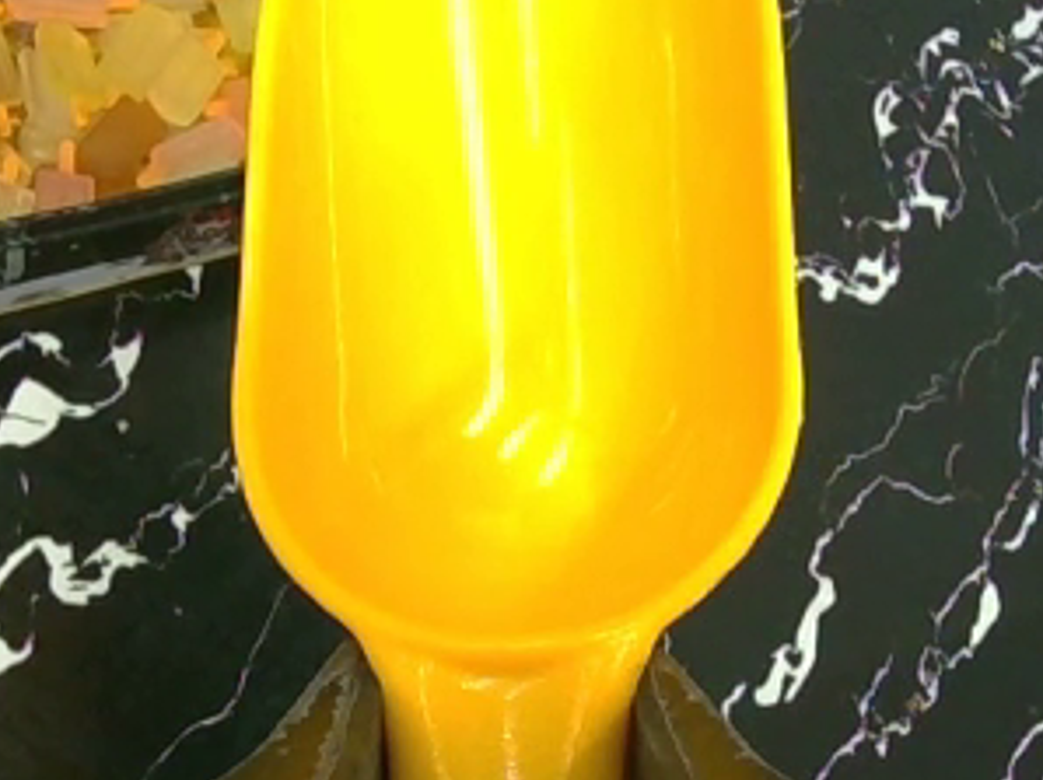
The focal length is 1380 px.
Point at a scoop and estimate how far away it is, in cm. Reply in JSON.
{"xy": [516, 383], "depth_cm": 16.0}
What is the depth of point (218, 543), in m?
0.359
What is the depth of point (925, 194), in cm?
52.3
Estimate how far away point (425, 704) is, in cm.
12.2
